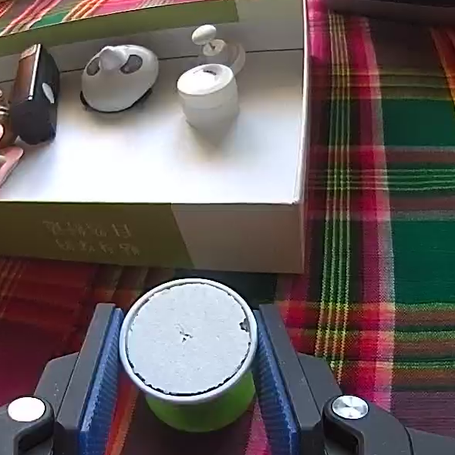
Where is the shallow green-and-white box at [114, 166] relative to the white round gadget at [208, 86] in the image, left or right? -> left
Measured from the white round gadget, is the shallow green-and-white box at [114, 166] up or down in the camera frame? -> down
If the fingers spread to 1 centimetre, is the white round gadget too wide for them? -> yes
